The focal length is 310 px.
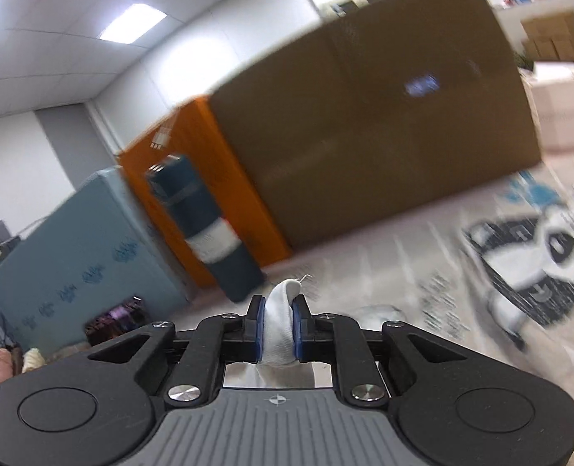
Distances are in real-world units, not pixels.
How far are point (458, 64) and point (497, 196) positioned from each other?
16.6 centimetres

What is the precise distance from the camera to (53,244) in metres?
0.448

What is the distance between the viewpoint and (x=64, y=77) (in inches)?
98.87

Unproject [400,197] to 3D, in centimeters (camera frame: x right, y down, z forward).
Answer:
(15.6, -4.8, 40.8)

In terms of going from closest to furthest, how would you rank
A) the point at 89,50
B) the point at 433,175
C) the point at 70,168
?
1. the point at 433,175
2. the point at 89,50
3. the point at 70,168

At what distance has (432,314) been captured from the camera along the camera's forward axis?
0.226 m

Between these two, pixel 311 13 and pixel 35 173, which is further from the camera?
pixel 311 13

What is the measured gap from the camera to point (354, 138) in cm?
38.3

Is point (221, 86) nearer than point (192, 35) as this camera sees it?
Yes

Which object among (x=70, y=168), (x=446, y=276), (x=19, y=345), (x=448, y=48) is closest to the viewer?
(x=446, y=276)

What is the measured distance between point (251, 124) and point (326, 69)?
12.7 cm

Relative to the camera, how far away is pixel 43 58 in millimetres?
1875

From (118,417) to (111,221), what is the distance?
0.479 m

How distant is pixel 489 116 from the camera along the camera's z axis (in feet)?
1.029

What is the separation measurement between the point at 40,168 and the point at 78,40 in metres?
1.448

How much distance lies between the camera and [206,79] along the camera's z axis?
3.551 m

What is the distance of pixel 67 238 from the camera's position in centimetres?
44.8

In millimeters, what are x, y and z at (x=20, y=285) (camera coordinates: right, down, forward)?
(-553, 114, 468)

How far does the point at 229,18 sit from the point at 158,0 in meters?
1.120

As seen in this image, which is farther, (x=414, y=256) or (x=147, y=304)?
(x=147, y=304)

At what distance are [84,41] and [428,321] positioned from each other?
341.9cm

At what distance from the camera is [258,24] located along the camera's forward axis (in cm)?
322.6

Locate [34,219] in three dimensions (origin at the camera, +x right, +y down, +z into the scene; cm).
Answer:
(-251.0, -12.1, 235.7)
